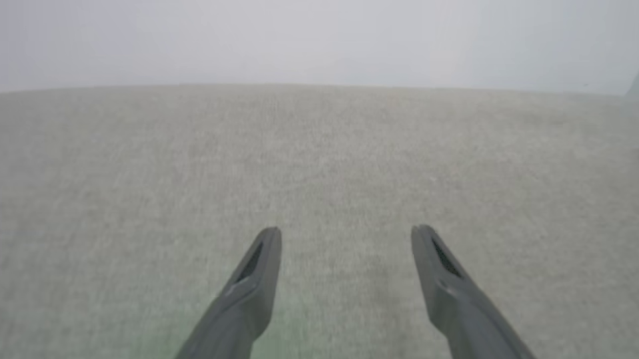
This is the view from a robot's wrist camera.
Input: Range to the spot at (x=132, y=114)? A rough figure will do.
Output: ~10 in.
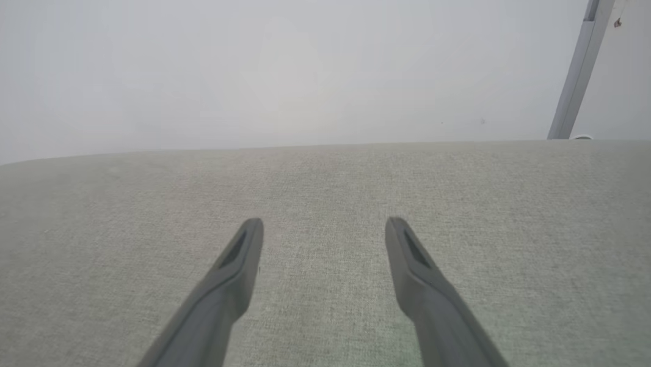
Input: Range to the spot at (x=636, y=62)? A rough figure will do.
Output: ~17 in.
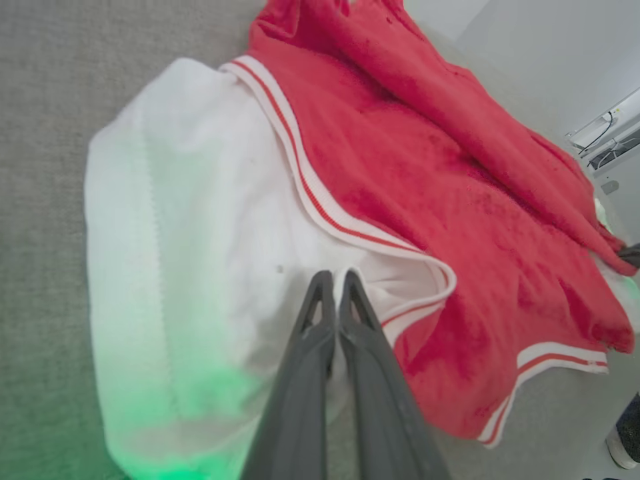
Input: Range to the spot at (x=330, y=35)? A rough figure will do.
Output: ~7 in.
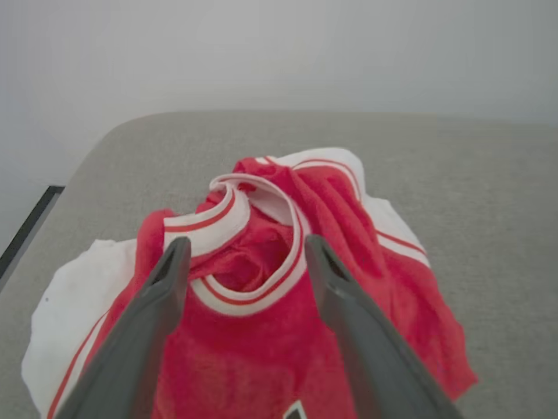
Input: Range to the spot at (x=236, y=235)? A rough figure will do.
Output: ~7 in.
